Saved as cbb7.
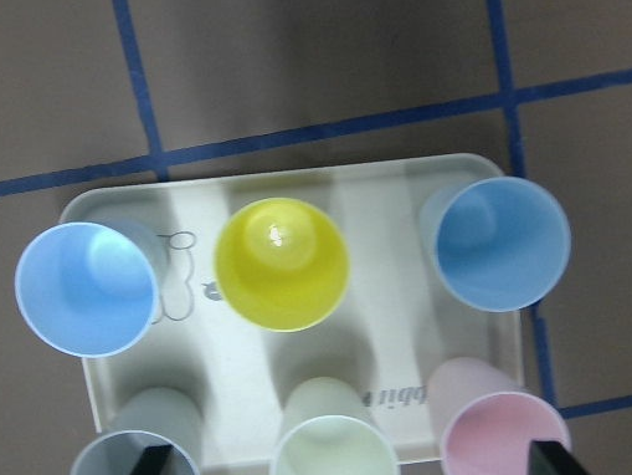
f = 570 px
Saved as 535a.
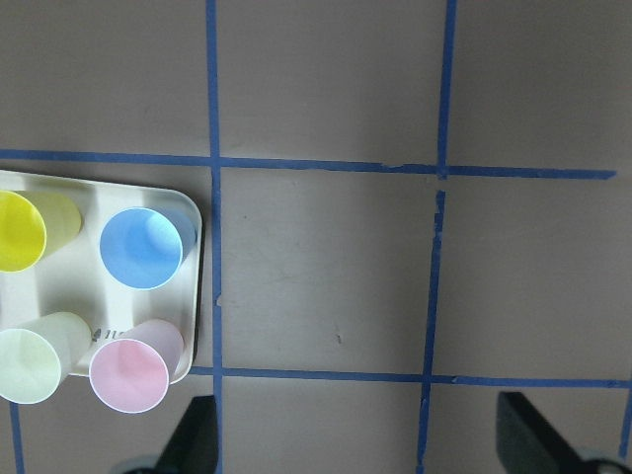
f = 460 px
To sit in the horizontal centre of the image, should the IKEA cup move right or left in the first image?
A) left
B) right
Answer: A
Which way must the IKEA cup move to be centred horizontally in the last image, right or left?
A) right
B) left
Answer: A
